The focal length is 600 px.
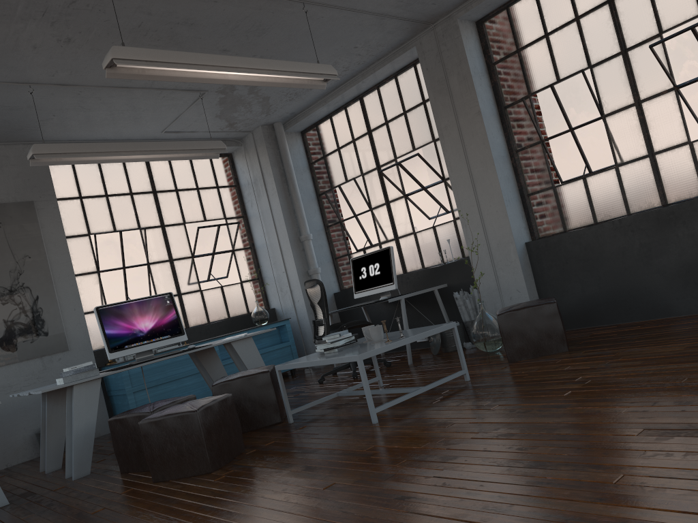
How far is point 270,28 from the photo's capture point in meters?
5.29

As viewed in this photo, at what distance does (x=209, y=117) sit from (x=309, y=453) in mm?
4890

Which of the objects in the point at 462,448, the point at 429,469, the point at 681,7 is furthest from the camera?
the point at 681,7

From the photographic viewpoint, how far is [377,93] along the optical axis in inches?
284

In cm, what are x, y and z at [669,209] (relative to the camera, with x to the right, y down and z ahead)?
(258, -56, 488)

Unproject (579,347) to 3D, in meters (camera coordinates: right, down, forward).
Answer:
(1.78, 0.54, 4.67)

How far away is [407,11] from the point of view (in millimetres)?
5649

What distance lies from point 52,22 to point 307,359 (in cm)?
306

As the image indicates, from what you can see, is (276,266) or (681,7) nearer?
(681,7)

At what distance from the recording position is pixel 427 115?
22.0ft

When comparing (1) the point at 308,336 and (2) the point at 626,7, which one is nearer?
(2) the point at 626,7

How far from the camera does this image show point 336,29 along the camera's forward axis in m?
5.64

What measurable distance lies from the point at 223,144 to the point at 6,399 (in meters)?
3.34

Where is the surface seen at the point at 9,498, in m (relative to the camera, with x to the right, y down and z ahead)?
(-2.43, 1.58, 4.33)

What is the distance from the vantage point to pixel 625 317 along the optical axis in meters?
5.29

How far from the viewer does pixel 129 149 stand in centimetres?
559

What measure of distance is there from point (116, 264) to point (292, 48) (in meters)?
3.34

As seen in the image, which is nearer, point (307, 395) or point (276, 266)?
point (307, 395)

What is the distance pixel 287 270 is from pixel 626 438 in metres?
5.96

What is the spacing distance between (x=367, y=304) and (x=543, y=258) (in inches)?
71.4

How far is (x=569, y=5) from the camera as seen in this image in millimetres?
5356

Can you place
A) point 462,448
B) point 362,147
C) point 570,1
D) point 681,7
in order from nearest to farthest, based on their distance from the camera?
point 462,448 < point 681,7 < point 570,1 < point 362,147

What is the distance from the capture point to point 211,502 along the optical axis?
2968mm
